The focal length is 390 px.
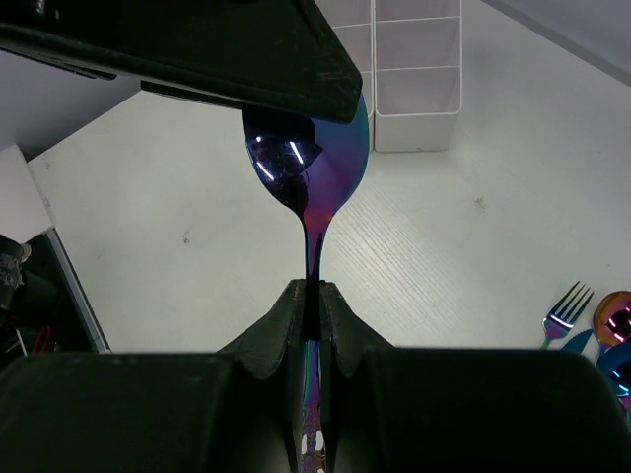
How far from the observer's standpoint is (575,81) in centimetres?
49.7

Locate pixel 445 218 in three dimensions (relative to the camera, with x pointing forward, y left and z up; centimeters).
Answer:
(44.4, -15.2, 1.9)

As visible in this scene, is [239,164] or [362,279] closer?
[362,279]

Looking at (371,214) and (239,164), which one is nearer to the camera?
(371,214)

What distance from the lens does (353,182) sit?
12.7 centimetres

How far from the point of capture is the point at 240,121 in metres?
0.55

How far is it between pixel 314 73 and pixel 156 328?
1.355 ft

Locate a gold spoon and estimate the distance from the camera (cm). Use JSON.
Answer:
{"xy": [613, 319], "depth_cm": 35.9}

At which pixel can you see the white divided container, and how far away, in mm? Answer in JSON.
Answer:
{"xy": [414, 80], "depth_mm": 437}

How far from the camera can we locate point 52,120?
60.4 cm

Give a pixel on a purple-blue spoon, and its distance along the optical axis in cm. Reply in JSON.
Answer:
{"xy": [315, 168], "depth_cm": 12.0}

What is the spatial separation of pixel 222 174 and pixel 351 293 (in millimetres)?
235

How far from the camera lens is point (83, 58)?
83mm

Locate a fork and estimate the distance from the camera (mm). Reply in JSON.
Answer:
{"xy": [564, 313], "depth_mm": 381}

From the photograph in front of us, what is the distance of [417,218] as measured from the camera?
449 mm

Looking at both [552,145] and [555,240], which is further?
[552,145]

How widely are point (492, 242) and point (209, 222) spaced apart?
0.33 meters

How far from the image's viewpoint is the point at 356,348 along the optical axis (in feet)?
0.26

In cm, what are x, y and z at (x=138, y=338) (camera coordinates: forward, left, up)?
(43.7, 19.7, -11.7)

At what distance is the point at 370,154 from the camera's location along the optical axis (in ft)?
1.63

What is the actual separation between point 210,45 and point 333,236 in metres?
0.37
